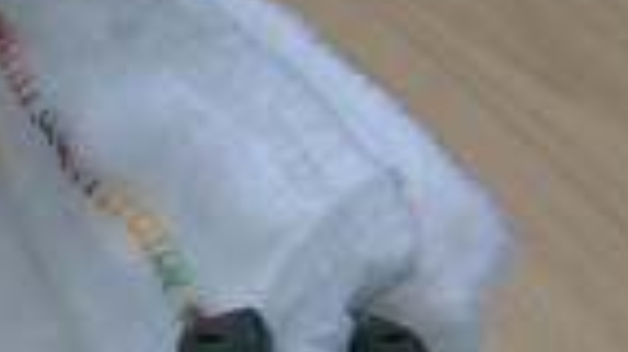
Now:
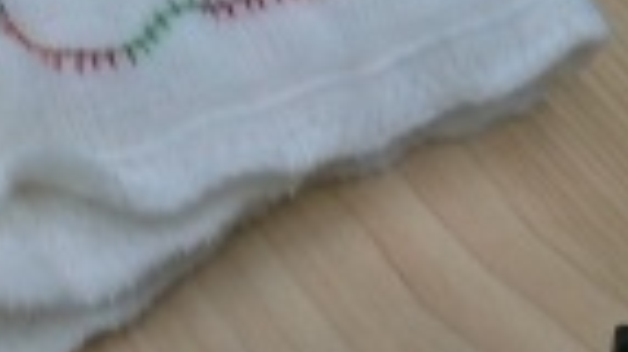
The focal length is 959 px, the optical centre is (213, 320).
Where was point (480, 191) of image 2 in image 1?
out of view
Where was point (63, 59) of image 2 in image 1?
out of view
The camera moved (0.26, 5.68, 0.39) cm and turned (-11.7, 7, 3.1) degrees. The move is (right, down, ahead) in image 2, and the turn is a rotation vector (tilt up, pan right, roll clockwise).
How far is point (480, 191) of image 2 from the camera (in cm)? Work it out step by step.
Same point in image 1: out of view, so can't triangulate
Depth by eye ≈ 17.3 cm
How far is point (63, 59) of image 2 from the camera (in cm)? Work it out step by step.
Same point in image 1: out of view, so can't triangulate
Depth by eye ≈ 14.2 cm
